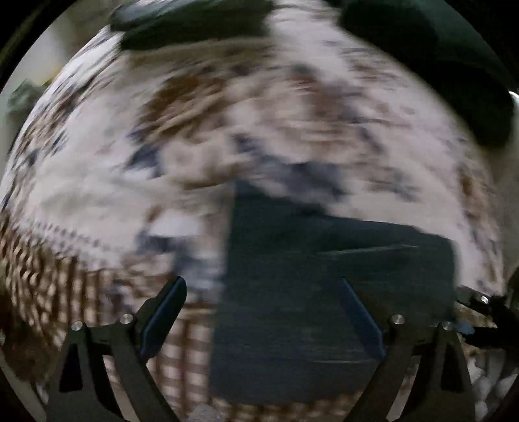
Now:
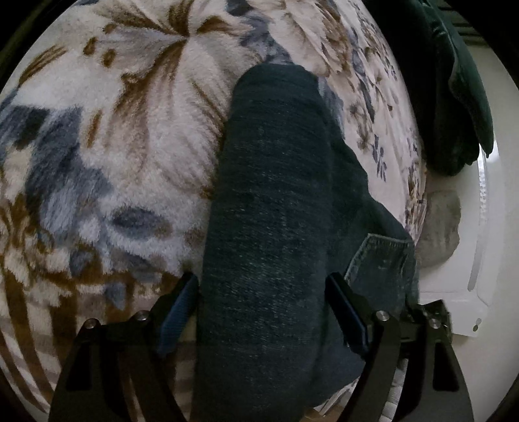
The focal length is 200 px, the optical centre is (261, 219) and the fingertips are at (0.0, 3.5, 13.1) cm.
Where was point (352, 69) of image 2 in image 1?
[344, 127]
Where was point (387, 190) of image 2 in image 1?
[424, 209]
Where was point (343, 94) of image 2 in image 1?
[341, 157]
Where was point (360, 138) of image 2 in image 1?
[372, 184]
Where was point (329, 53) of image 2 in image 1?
[317, 129]
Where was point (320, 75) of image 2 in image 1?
[314, 158]
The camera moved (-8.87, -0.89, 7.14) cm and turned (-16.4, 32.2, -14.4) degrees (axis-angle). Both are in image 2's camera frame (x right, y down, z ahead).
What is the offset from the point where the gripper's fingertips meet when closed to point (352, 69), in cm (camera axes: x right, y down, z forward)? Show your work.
Match in image 1: (344, 127)
Lens distortion: too large to triangulate
Estimated depth ≈ 17.4 cm
Right of the camera ≈ 11.1 cm
Down from the camera ≈ -18.4 cm
From the fingertips = (right, down, depth) − fingertips = (11.1, -18.4, 17.4) − (0.0, 3.5, 13.1) = (11.1, -21.9, 4.3) cm
Between the fingers? no
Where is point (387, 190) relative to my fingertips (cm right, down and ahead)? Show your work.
Match in image 1: (424, 209)
Lens distortion: too large to triangulate
Estimated depth ≈ 25.2 cm
Right of the camera ≈ 18.7 cm
Down from the camera ≈ -4.3 cm
From the fingertips = (right, down, depth) − fingertips = (18.7, -4.3, 25.2) − (0.0, 3.5, 13.1) = (18.7, -7.8, 12.1) cm
Between the fingers? no
